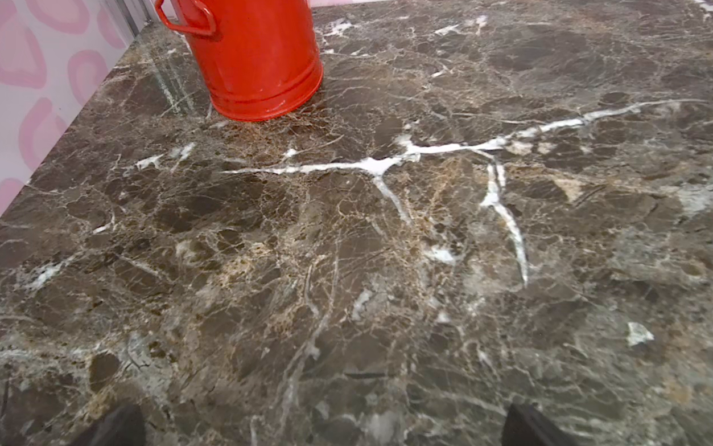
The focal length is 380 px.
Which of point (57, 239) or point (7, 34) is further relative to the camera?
point (7, 34)

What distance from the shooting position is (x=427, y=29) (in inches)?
12.49

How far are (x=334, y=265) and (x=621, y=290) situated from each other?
12.9 cm

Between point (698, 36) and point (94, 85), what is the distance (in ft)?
1.677

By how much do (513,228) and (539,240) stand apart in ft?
0.041

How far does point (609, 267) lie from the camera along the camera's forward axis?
0.615 feet

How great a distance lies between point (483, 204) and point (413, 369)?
0.093 metres

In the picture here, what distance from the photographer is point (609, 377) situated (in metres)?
0.161

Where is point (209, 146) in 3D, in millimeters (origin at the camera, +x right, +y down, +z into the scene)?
(-106, -51, 262)

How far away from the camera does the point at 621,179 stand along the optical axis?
0.706 feet

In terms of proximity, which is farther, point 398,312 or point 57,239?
point 57,239

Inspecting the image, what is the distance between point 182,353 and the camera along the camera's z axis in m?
0.178

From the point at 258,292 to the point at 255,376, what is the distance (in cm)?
3.9

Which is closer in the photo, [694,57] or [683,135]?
[683,135]

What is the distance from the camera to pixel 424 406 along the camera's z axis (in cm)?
15.9

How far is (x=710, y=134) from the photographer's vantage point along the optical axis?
0.226 metres

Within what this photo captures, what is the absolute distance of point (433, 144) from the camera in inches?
9.52

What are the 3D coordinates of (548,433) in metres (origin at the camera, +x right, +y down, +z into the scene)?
(0.040, 0.042, 0.088)

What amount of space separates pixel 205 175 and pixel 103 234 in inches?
2.77

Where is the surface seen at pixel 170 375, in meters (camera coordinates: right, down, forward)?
(-0.087, 0.066, 0.173)

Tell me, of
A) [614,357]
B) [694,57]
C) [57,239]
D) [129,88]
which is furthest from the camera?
[129,88]

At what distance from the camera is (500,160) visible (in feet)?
0.753

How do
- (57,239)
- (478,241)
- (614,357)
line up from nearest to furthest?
1. (614,357)
2. (478,241)
3. (57,239)
